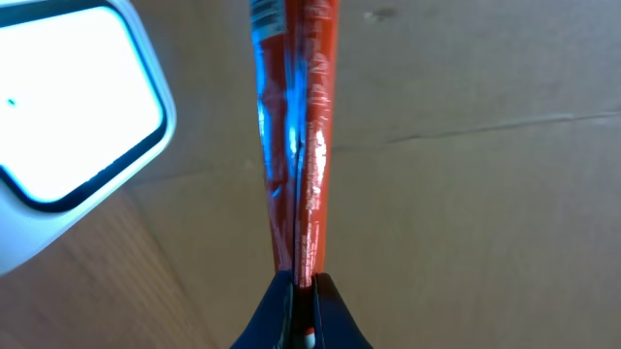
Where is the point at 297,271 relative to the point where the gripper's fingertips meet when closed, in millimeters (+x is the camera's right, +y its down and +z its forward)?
(-3, -8, -10)

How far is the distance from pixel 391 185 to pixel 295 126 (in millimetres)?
212

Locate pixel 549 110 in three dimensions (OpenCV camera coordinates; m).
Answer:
(0.194, -0.051, 0.250)

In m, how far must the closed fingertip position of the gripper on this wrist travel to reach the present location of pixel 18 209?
0.101

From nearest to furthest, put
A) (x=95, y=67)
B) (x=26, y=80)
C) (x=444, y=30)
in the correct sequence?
(x=26, y=80), (x=95, y=67), (x=444, y=30)

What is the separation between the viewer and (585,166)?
0.278 meters

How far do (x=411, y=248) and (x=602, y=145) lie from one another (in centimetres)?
18.6

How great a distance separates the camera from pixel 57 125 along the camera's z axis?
114 mm

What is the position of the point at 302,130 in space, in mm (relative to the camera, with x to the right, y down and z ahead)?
(-1, -12, 87)

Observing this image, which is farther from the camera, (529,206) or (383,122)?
(529,206)

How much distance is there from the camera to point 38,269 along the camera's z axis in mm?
173

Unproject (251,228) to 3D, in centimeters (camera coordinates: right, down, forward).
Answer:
(-5.4, 5.3, 30.3)

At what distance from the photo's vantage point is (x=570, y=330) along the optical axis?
0.402 metres

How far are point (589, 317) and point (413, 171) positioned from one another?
1.099 ft

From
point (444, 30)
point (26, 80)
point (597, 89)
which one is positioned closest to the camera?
point (26, 80)

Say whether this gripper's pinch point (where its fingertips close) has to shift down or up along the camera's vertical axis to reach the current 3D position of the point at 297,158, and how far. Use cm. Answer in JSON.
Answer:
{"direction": "up", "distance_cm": 3.9}

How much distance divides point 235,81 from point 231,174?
0.266 ft

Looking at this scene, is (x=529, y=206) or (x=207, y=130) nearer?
(x=207, y=130)

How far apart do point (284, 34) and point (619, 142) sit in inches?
12.76

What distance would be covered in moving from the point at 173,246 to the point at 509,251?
0.346m

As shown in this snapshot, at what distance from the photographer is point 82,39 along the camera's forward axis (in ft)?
0.400

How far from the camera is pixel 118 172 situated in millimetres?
144

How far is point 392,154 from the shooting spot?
26.8 cm

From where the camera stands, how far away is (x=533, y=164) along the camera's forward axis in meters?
0.275

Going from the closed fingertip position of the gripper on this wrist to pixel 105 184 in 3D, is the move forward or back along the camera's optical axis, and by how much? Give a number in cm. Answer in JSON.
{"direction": "forward", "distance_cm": 4.3}

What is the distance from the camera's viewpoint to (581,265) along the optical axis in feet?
1.123

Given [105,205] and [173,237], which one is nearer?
[105,205]
